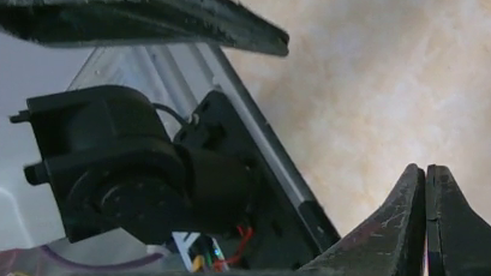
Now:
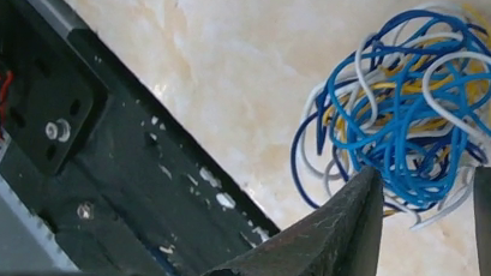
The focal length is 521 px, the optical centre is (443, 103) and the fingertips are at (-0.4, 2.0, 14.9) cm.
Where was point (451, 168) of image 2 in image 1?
out of view
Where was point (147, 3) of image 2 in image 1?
[371, 191]
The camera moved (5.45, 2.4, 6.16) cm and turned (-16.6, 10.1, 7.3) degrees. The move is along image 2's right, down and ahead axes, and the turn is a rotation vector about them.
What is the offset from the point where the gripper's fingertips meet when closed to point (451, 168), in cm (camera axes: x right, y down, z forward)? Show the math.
In image 1: out of view, so can't triangulate
Depth ≈ 17.1 cm
Right of the camera = (x − centre x) × depth / focal length = (451 − 443) × 17.1 / 521 = 0.3 cm
Down from the camera = (y − centre y) × depth / focal length = (168 − 103) × 17.1 / 521 = 2.1 cm
Offset = (right, down, depth) − fingertips = (0.3, 2.1, 17.1) − (-0.4, 2.0, 14.9) = (0.7, 0.1, 2.2) cm
Between the fingers? maybe
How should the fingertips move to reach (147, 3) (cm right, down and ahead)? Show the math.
In image 1: (371, 191)
Lens distortion: small
Without the rotation = (371, 191) rotated by (16.6, -10.1, -7.3) degrees = (277, 54)
Disparity in x = 277 − 147 = 130 px
Pixels from centre = 277 − 443 = -166 px
Depth = (focal length × move right − pixels from centre × move ahead) / disparity = (521 × 5.45 − (-166) × 6.16) / 130 = (2839.45 − (-1022.56)) / 130 = 3862.01 / 130 = 29.7 cm
Right of the camera ≈ -17.1 cm
Down from the camera ≈ -5.8 cm
Offset = (right, down, depth) − fingertips = (-17.1, -5.8, 29.7) − (-0.4, 2.0, 14.9) = (-16.7, -7.8, 14.8) cm
Between the fingers? no
